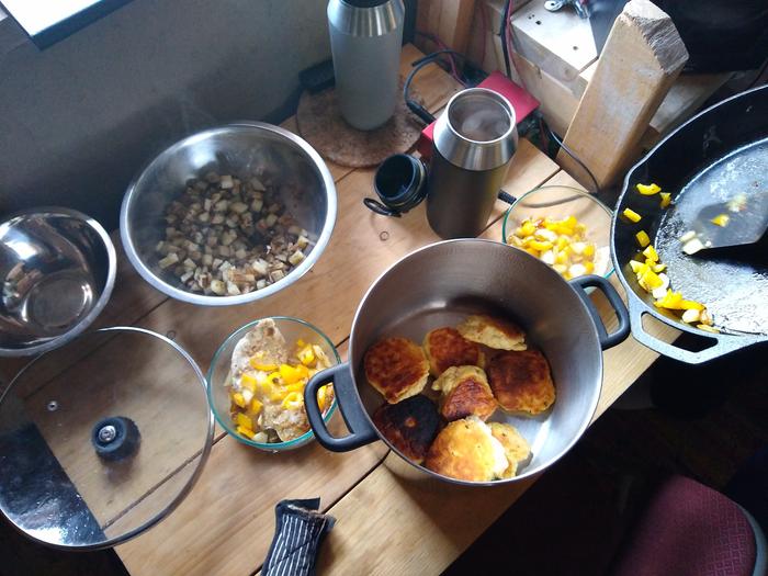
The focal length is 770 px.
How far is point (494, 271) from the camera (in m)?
0.823
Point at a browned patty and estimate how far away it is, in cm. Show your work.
Position in the image: (467, 452)
Opposite edges: (430, 447), (506, 458)
Size in the image = sqrt((506 - 430)**2 + (458 - 447)**2) = 77 px
Real size ~ 7.5 cm
Depth = focal length * real size / size in the image = 770 * 7.5 / 77 = 75.0 cm
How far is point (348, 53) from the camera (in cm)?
88.8
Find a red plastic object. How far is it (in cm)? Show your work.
Position in the image: (496, 86)
Opposite edges: (416, 145), (523, 89)
Size in the image = sqrt((523 - 416)**2 + (145 - 89)**2) = 121 px
Real size ~ 15.2 cm
Depth = focal length * real size / size in the image = 770 * 15.2 / 121 = 96.7 cm
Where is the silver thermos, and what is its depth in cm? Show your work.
Position in the image: (470, 161)
Opposite edges: (450, 237), (487, 90)
Size in the image = sqrt((487 - 450)**2 + (237 - 90)**2) = 152 px
Real size ~ 16.2 cm
Depth = focal length * real size / size in the image = 770 * 16.2 / 152 = 82.1 cm
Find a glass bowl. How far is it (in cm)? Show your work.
Position in the image: (224, 368)
Opposite edges: (219, 425), (309, 324)
Size in the image = sqrt((309 - 219)**2 + (425 - 324)**2) = 135 px
Real size ~ 14.8 cm
Depth = focal length * real size / size in the image = 770 * 14.8 / 135 = 84.4 cm
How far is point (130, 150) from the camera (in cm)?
96.0
